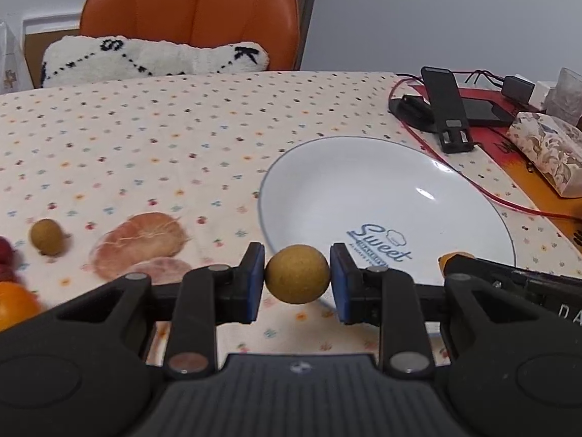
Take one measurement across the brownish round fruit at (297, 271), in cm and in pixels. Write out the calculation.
Actual span ≈ 2.3 cm
Endpoints: (297, 244), (297, 304)
Apparent span = 304 − 244 = 60 px
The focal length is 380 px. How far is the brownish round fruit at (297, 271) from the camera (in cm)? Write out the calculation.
Depth = focal length × actual span / apparent span = 380 × 2.3 / 60 = 14.6 cm
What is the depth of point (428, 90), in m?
0.456
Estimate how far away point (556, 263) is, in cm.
30.9
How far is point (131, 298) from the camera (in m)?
0.082
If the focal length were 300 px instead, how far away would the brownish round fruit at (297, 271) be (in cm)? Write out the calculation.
Depth = focal length × actual span / apparent span = 300 × 2.3 / 60 = 11.5 cm
